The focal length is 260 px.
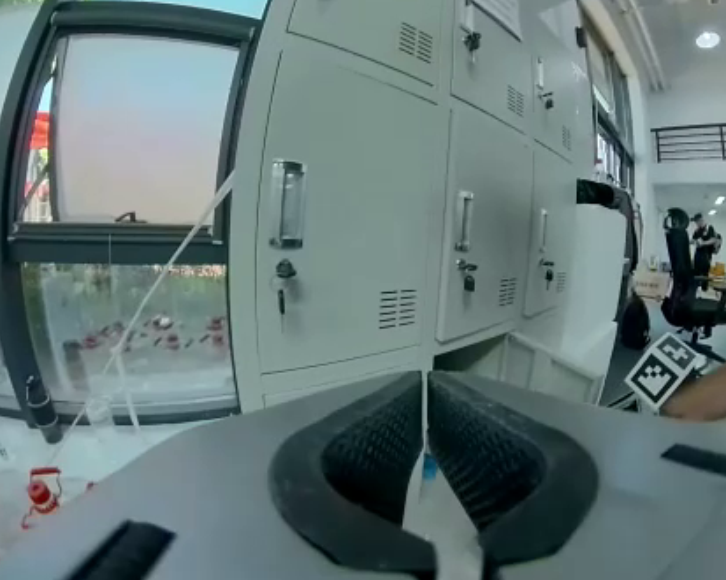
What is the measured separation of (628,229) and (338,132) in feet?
8.85

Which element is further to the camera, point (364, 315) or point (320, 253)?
point (364, 315)

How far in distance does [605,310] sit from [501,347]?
0.74 meters

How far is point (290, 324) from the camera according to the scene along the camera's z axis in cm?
36.8

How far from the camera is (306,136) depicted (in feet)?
1.03

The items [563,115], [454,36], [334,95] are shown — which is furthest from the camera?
[563,115]

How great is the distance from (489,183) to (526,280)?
0.935 feet

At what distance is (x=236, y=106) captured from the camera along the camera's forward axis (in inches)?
35.00

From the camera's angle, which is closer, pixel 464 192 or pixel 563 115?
pixel 464 192

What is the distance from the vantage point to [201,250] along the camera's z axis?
943 millimetres

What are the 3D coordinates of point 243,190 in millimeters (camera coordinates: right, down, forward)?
(-148, -114, 303)

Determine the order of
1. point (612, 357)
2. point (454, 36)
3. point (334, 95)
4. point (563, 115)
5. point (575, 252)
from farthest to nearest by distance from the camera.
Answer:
point (612, 357)
point (575, 252)
point (563, 115)
point (454, 36)
point (334, 95)

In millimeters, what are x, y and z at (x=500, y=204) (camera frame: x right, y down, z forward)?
(289, -178, 492)

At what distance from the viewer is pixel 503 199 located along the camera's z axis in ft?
1.62

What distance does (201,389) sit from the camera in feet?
3.96

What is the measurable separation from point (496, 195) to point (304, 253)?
405mm

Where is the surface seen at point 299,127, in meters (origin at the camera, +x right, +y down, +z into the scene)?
(-0.090, -0.206, 0.307)

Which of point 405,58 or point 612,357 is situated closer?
point 405,58

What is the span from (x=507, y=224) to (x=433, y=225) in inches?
8.51

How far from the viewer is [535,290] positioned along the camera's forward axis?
24.43 inches

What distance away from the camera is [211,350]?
4.984 feet

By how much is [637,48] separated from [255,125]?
24.360 feet

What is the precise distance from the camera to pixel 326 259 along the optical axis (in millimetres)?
367
